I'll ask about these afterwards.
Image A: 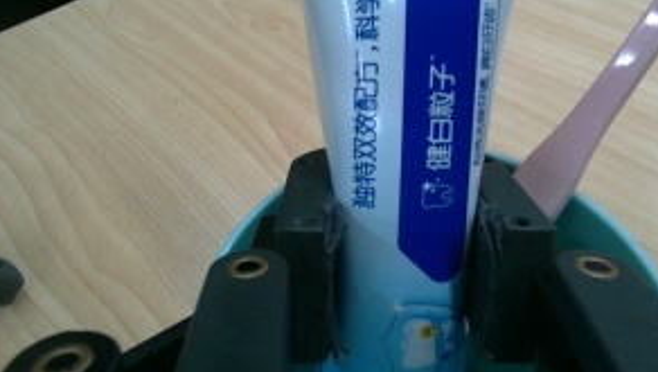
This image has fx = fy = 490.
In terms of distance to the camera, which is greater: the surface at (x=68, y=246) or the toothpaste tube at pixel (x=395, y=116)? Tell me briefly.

The surface at (x=68, y=246), I'd say.

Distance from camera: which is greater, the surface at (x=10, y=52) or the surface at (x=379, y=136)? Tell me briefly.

The surface at (x=10, y=52) is farther.

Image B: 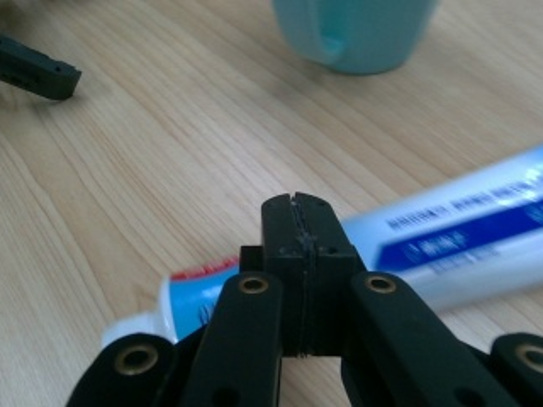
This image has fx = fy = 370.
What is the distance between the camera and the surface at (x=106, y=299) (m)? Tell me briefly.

The camera is 0.154 m from the surface at (x=106, y=299).

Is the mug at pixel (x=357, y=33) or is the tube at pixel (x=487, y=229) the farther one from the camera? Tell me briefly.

The mug is more distant.

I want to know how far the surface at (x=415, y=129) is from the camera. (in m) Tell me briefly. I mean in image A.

The depth is 0.068 m.

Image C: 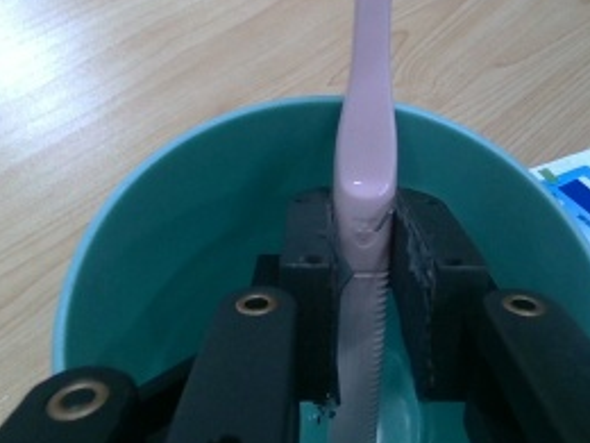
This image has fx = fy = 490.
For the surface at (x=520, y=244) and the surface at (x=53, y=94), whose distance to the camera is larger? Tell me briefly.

The surface at (x=53, y=94) is farther.

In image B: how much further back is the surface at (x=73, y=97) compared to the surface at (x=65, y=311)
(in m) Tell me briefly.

Estimated 0.055 m.

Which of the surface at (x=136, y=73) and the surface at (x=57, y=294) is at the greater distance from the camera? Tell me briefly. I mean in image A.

The surface at (x=136, y=73) is further away.

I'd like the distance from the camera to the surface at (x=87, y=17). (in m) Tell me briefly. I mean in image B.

0.239 m, roughly.

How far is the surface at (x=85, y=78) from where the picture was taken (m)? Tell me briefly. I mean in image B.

About 0.213 m from the camera.

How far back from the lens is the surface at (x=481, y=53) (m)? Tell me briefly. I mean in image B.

Depth: 0.192 m.

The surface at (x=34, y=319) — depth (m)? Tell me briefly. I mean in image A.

Roughly 0.211 m from the viewpoint.

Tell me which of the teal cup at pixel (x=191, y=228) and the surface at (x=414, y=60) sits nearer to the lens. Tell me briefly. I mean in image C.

It looks like the teal cup at pixel (x=191, y=228) is nearer.

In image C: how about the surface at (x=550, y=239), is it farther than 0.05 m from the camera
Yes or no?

Yes.

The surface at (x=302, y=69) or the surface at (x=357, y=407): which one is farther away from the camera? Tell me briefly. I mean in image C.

The farther one is the surface at (x=302, y=69).

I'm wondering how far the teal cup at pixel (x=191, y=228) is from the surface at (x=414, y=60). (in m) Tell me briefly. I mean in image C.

That's roughly 0.189 m.

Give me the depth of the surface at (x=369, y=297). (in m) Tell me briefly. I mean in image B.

About 0.068 m from the camera.

